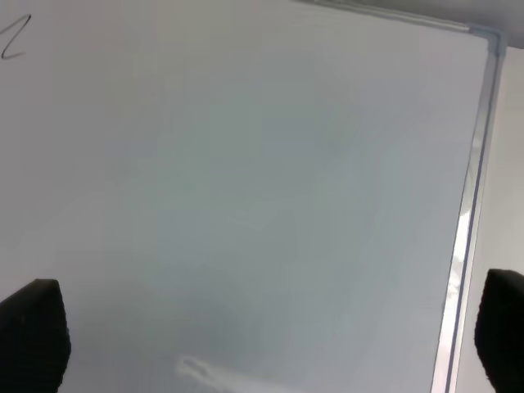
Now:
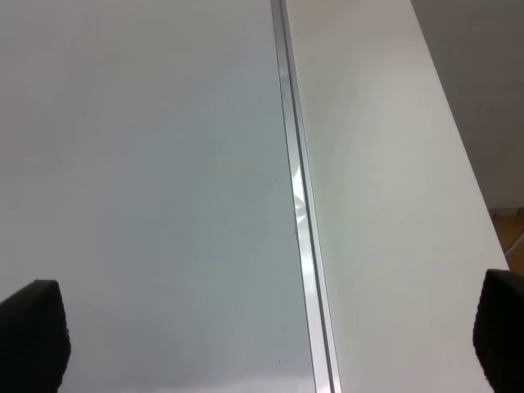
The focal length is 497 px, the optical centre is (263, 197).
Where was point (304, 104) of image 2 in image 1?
[490, 181]
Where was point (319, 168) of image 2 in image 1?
[486, 251]
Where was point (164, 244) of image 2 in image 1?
[315, 277]
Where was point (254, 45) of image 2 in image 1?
[454, 108]
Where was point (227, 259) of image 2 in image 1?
[367, 311]
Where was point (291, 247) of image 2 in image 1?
[433, 322]
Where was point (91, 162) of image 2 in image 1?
[274, 182]
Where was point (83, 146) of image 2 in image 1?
[272, 167]
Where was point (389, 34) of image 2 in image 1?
out of view
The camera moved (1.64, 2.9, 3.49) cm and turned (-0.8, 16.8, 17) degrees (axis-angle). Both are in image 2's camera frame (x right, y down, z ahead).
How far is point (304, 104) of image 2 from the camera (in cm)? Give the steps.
Same point in image 1: (490, 181)
Lens distortion: small
With the camera's turn undone = (490, 181) rotated by (0.8, -16.8, -17) degrees = (319, 136)
Disparity in y = 136 - 104 = 32 px
Pixels from centre = 136 - 197 = -61 px
Depth = (focal length * move down - pixels from centre * move ahead) / disparity = (497 * 2.9 - (-61) * 3.49) / 32 = (1441.3 - (-212.89)) / 32 = 1654.19 / 32 = 51.7 cm
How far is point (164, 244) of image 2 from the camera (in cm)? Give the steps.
Same point in image 1: (315, 277)
Lens distortion: small
With the camera's turn undone = (315, 277) rotated by (0.8, -16.8, -17) degrees = (191, 273)
Disparity in y = 273 - 244 = 29 px
Pixels from centre = 273 - 197 = 76 px
Depth = (focal length * move down - pixels from centre * move ahead) / disparity = (497 * 2.9 - 76 * 3.49) / 29 = (1441.3 - 265.24) / 29 = 1176.06 / 29 = 40.6 cm
